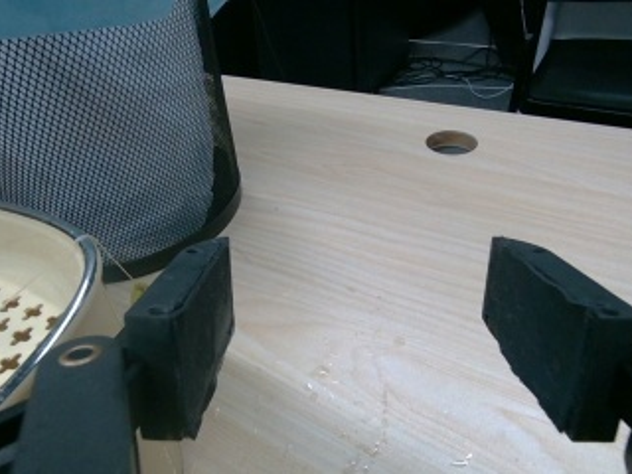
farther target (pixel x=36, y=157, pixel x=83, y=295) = pixel x=36, y=157
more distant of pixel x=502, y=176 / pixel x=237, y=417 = pixel x=502, y=176
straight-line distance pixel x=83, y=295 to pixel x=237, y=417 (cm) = 13
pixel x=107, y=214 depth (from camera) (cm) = 29
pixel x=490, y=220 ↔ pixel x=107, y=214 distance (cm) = 28
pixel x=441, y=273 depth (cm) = 29
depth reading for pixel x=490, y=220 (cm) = 33
